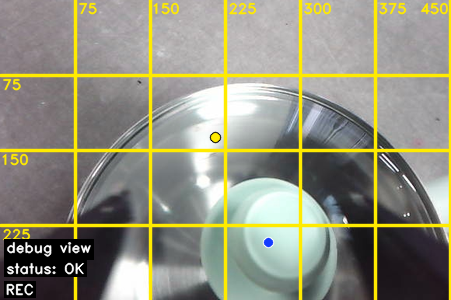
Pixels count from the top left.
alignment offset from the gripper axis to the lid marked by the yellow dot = 1.1 centimetres to the left, then 0.3 centimetres up
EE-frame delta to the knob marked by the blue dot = 0.9 centimetres to the right, then 0.4 centimetres down, then 1.7 centimetres back
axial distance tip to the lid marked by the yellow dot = 4.5 centimetres
